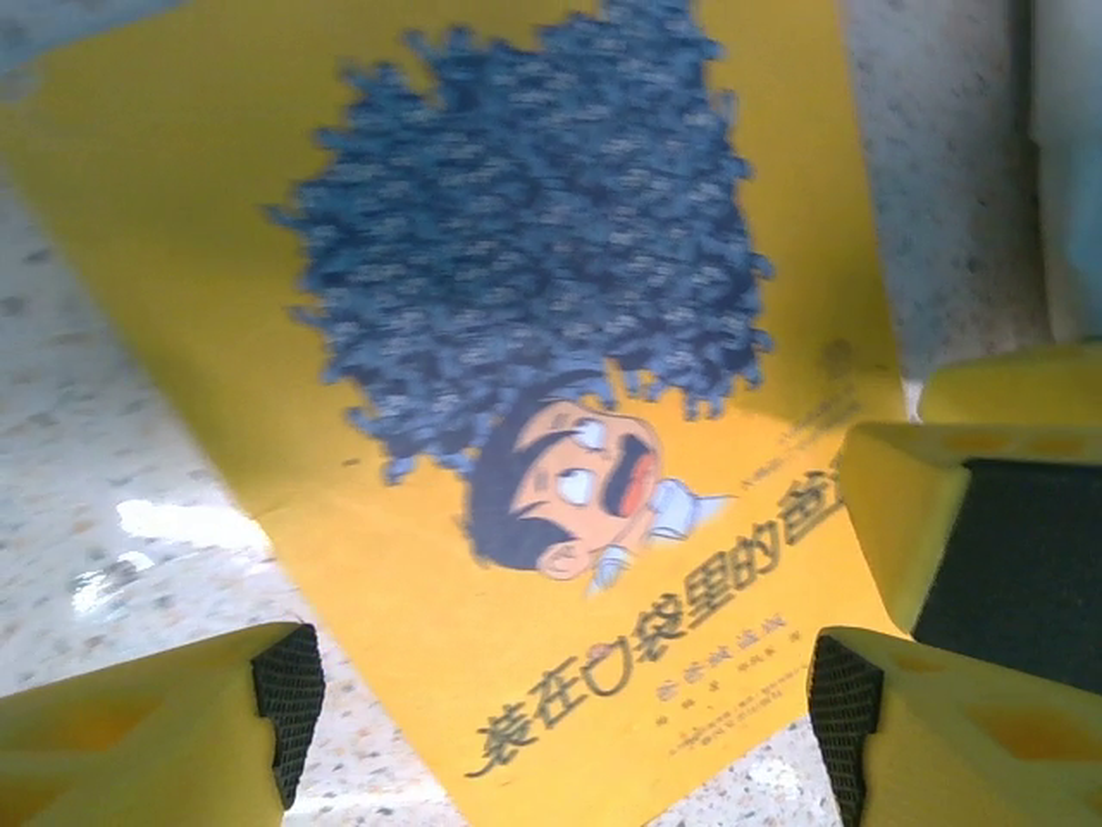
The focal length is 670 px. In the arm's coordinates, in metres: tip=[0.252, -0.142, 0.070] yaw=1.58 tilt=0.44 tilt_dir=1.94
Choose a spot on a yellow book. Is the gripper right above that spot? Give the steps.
Yellow book: pixel (517, 345)
Spot straight below the gripper: (458, 501)
Offset right in the picture ≈ 0.013 m
Offset up in the picture ≈ 0.033 m
Picture right, in the arm's axes = (cos(yaw), sin(yaw)) = (cos(1.58), sin(1.58)) = (-0.009, 1.000)
Picture up, in the arm's axes = (-sin(yaw), cos(yaw)) = (-1.000, -0.009)
Move = offset right * picture right + offset up * picture up = 0.013 * (-0.009, 1.000) + 0.033 * (-1.000, -0.009) = (-0.033, 0.013) m
Target = tip + move = (0.252, -0.142) + (-0.033, 0.013) = (0.219, -0.129) m
Distance to move = sqrt((-0.033)^2 + 0.013^2) = 0.035 m
Lined up (within 0.02 m)? 0.035 >= 0.02, so no
